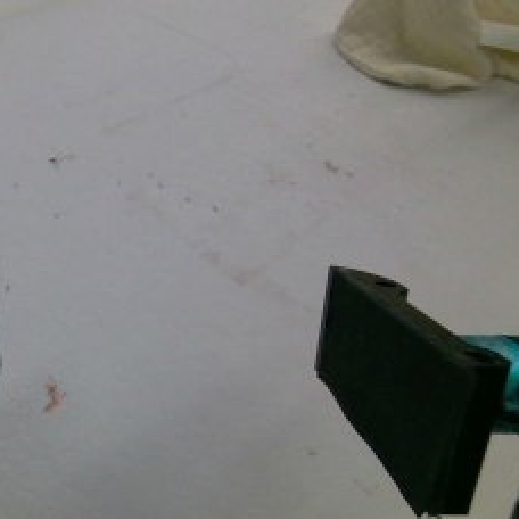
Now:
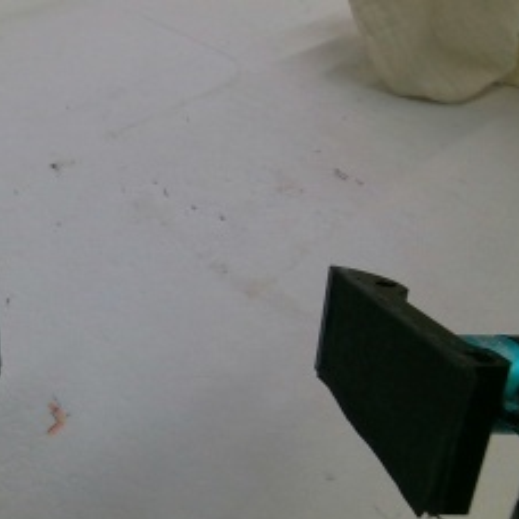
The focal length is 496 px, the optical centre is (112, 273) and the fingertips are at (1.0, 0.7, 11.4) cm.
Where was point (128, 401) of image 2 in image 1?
[122, 382]
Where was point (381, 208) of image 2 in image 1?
[370, 199]
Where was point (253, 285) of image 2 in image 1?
[244, 273]
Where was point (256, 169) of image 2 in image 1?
[248, 162]
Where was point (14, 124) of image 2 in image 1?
[15, 120]
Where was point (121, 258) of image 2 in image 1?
[117, 247]
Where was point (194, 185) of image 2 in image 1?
[188, 178]
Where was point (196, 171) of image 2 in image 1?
[191, 165]
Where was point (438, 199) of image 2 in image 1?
[427, 191]
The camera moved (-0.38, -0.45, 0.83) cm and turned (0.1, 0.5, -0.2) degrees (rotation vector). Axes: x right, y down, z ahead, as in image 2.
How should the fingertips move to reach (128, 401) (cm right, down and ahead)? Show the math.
Same point in image 1: (122, 382)
Lens distortion: small
Corrected for the turn = (122, 382) rotated by (-0.1, -0.5, 0.2) degrees = (117, 383)
Shift in y = 383 - 401 = -18 px
Pixels from centre = 383 - 273 = 110 px
Depth = (focal length * move down - pixels from centre * move ahead) / shift = (496 * (-0.45) - 110 * 0.83) / (-18) = (-223.2 - 91.3) / (-18) = -314.5 / (-18) = 17.5 cm
Right of the camera = (x - centre x) * depth / focal length = (128 - 112) * 17.5 / 496 = 0.6 cm
Down from the camera = (y - centre y) * depth / focal length = (401 - 273) * 17.5 / 496 = 4.5 cm
Offset = (right, down, depth) - fingertips = (0.6, 4.5, 17.5) - (1.0, 0.7, 11.4) = (-0.4, 3.8, 6.1) cm
Between the fingers? no
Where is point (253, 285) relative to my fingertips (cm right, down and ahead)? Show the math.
Same point in image 1: (244, 273)
Lens distortion: small
Corrected for the turn = (244, 273) rotated by (-0.1, -0.5, 0.2) degrees = (239, 274)
Shift in x = 239 - 253 = -14 px
Pixels from centre = 239 - 112 = 127 px
Depth = (focal length * move right - pixels from centre * move ahead) / shift = (496 * (-0.38) - 127 * 0.83) / (-14) = (-188.48 - 105.41) / (-14) = -293.89 / (-14) = 21.0 cm
Right of the camera = (x - centre x) * depth / focal length = (253 - 112) * 21.0 / 496 = 6.0 cm
Down from the camera = (y - centre y) * depth / focal length = (285 - 273) * 21.0 / 496 = 0.5 cm
Offset = (right, down, depth) - fingertips = (6.0, 0.5, 21.0) - (1.0, 0.7, 11.4) = (5.0, -0.2, 9.6) cm
Between the fingers? no
